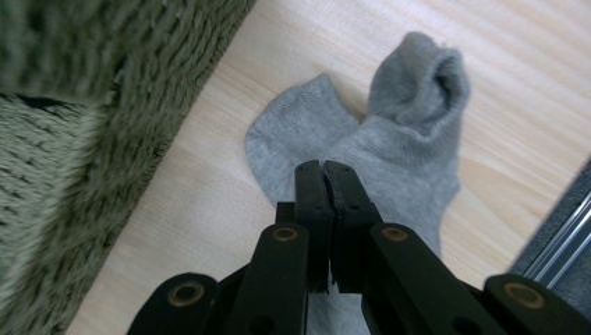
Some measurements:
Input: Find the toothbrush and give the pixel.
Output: I can't find the toothbrush in this picture.
Input: Compute the depth of the point at [269, 95] in camera coordinates. [centimetres] Tell me briefly.
Output: 15.5 centimeters from the camera.
Input: Between the point at [200, 140] and the point at [294, 110], how far is it? [centimetres] Tell me briefly.
Output: Looks like 5.4 centimeters.
Input: Find the distance between the grey socks @ [404, 131] and the camera. [centimetres] Tell me briefly.
Output: The grey socks @ [404, 131] sit about 12.4 centimeters away.
